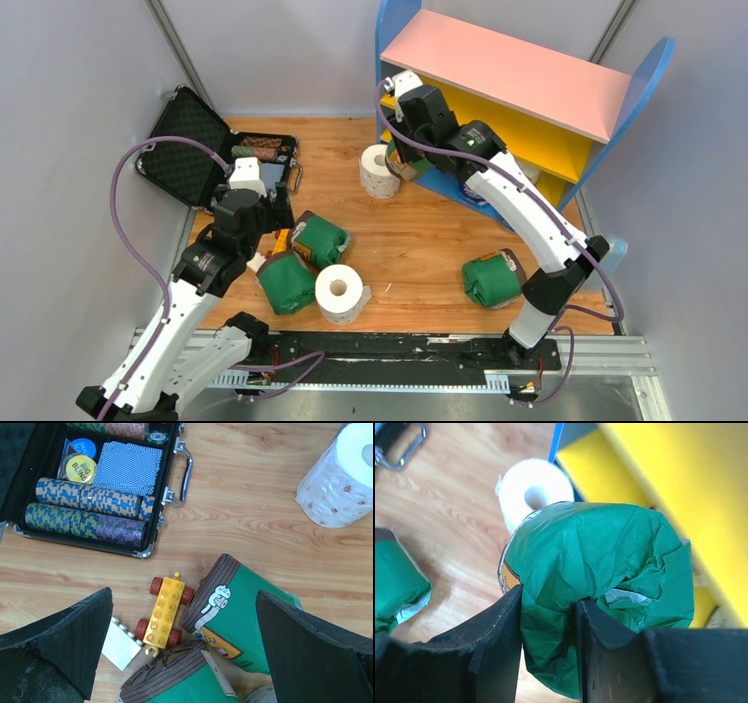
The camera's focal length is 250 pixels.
[request] What depth does the camera see the white block at x=121, y=644 at (cm)? Leave out the unit.
[reply] 33.6
[request] Between the spot at x=19, y=657 and the spot at x=293, y=604, which is nearer the lens?
[reply] spot at x=19, y=657
[request] Give me the range from the camera to the yellow toy car at x=166, y=609. (in cm) Leave out the unit.
[reply] 35.3
[request] I'm trying to tell which is farther from the camera, the spot at x=294, y=488 or the spot at x=174, y=576.
[reply] spot at x=294, y=488
